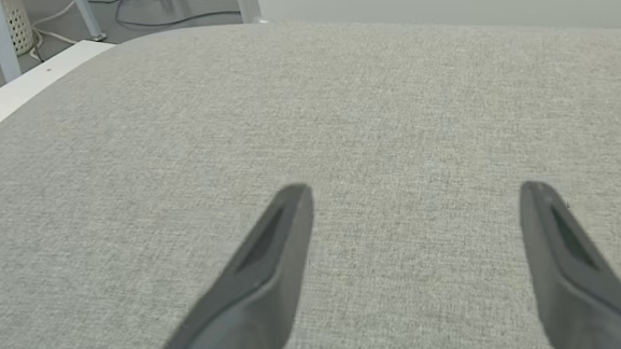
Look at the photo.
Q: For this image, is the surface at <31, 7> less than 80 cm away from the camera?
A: No
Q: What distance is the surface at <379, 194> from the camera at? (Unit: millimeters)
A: Around 238 mm.
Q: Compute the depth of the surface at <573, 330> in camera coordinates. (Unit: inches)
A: 2.9 in or so.
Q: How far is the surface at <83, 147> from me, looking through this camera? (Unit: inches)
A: Its depth is about 12.6 in.
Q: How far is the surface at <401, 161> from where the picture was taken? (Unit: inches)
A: It's 10.0 in away.
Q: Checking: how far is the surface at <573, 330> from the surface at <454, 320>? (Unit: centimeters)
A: About 11.4 cm.
